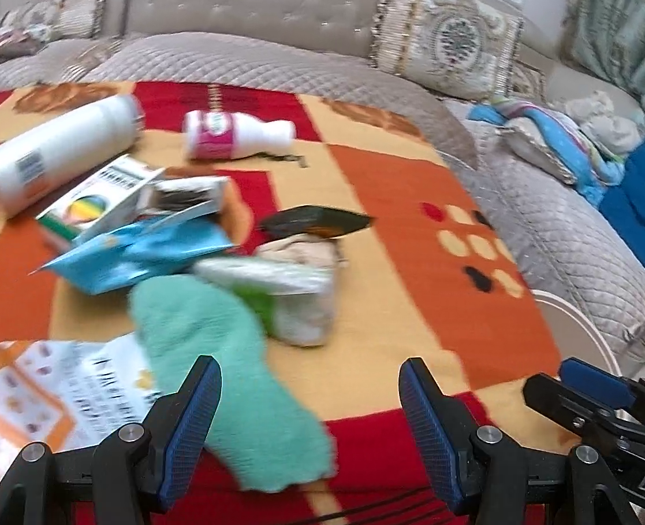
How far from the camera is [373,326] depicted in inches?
9.56

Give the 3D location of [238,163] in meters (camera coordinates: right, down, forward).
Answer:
(-0.085, -0.101, 0.345)

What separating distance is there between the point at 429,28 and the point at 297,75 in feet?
2.226

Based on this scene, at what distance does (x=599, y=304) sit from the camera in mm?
656

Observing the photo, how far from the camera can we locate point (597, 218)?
846mm

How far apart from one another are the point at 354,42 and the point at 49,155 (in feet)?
4.774

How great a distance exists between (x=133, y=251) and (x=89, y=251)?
0.026 metres

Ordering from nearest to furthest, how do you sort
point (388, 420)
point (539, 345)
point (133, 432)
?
point (133, 432) → point (388, 420) → point (539, 345)

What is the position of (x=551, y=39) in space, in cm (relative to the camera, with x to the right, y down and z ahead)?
(140.4, -137.4, 151.9)

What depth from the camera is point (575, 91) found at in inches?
54.68

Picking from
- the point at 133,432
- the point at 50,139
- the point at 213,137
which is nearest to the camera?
the point at 133,432

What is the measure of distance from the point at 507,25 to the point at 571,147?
2.598ft

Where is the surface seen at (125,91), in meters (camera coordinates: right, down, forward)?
(-0.294, -0.262, 0.433)

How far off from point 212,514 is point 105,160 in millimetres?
318

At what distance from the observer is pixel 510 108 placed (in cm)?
111.0

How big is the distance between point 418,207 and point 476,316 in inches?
5.64

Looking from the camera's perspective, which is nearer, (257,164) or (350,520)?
(350,520)

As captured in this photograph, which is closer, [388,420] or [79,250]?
[79,250]

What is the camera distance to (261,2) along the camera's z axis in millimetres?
1175

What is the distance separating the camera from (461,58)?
128.6 cm

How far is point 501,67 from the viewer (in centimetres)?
132.4

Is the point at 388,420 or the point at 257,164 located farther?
the point at 257,164

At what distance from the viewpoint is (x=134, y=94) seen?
0.429 metres
